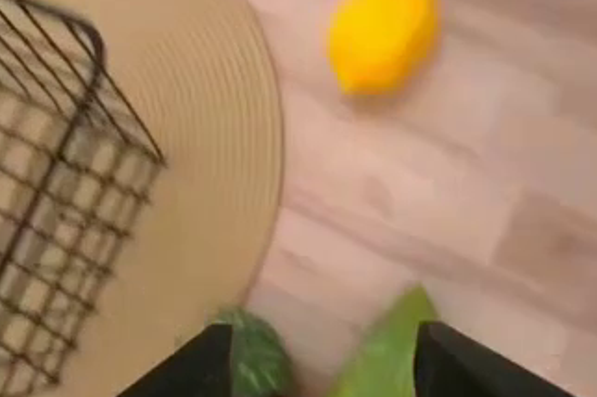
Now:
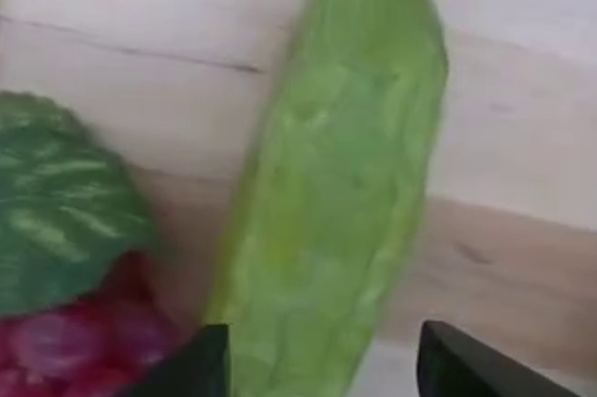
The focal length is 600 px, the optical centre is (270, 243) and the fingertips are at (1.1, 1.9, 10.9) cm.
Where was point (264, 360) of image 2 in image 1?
out of view
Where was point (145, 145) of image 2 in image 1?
[301, 352]
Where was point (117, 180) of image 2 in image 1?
[283, 364]
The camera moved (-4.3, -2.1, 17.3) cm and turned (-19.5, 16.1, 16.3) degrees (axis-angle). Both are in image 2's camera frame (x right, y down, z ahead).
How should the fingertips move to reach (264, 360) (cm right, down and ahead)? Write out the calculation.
Same point in image 1: out of view, so can't triangulate
Estimated depth: about 13.7 cm
Right of the camera = (x - centre x) * depth / focal length = (264 - 270) * 13.7 / 600 = -0.1 cm
Down from the camera = (y - centre y) * depth / focal length = (360 - 243) * 13.7 / 600 = 2.7 cm
Offset = (right, down, depth) - fingertips = (-0.1, 2.7, 13.7) - (1.1, 1.9, 10.9) = (-1.2, 0.8, 2.8) cm
Would the fingertips close on that exact spot? no
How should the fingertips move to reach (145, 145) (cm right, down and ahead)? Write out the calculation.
Same point in image 1: (301, 352)
Lens distortion: small, but the point shifts too little to triangulate reliably
Estimated depth: about 15.9 cm
Right of the camera = (x - centre x) * depth / focal length = (145 - 270) * 15.9 / 600 = -3.3 cm
Down from the camera = (y - centre y) * depth / focal length = (145 - 243) * 15.9 / 600 = -2.6 cm
Offset = (right, down, depth) - fingertips = (-3.3, -2.6, 15.9) - (1.1, 1.9, 10.9) = (-4.4, -4.5, 5.0) cm
Would the fingertips close on that exact spot? no
